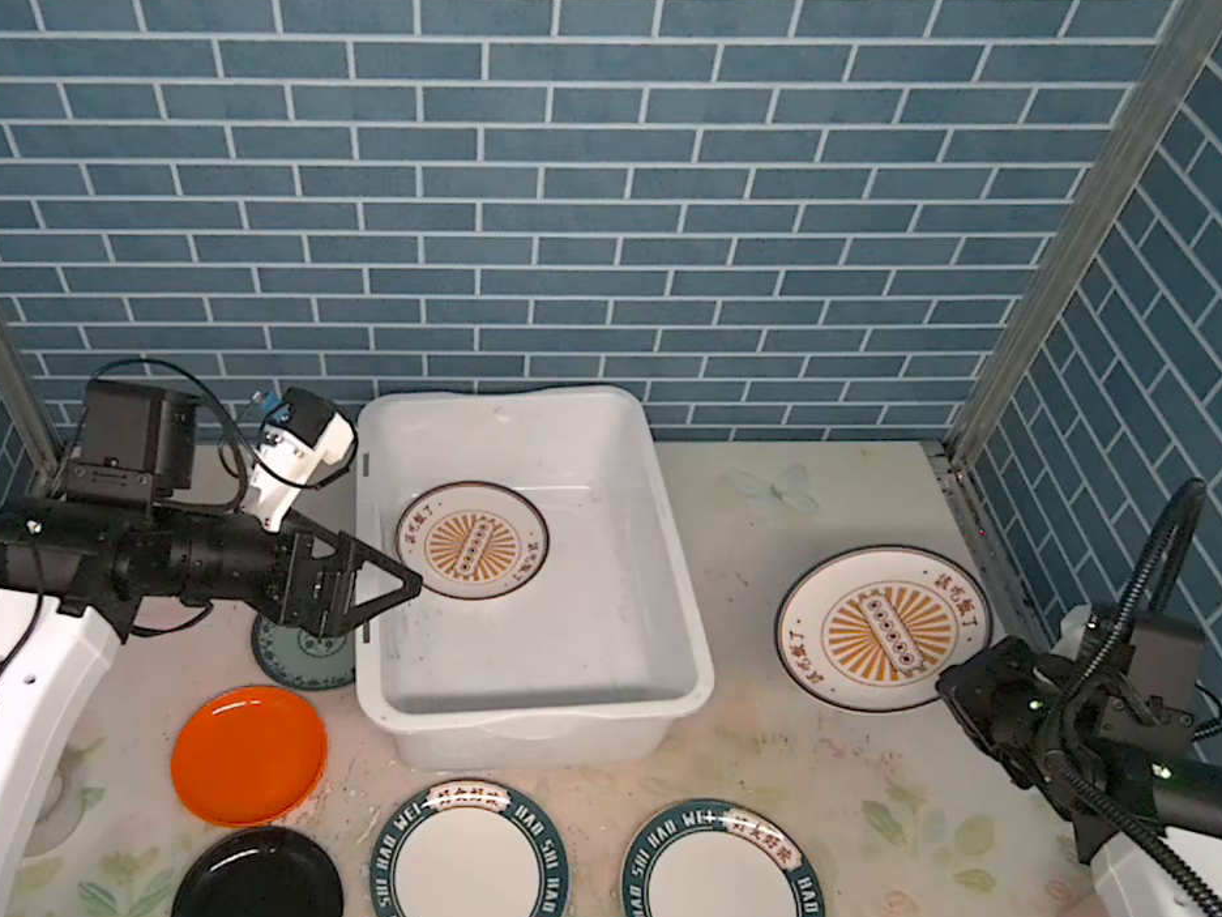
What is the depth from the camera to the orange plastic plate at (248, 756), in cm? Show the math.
Edge pixels: (170, 756), (327, 756)
True size: about 15.7 cm
Apparent size = 327 - 170 = 157 px
Focal length: about 960 px
Distance from the camera = focal length * true size / apparent size = 960 * 15.7 / 157 = 96.0 cm
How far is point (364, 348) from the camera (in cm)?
114.9
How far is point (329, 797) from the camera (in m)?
0.936
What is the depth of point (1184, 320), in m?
0.896
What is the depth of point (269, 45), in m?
0.888
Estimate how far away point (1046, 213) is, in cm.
103.4
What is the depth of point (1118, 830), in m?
0.522
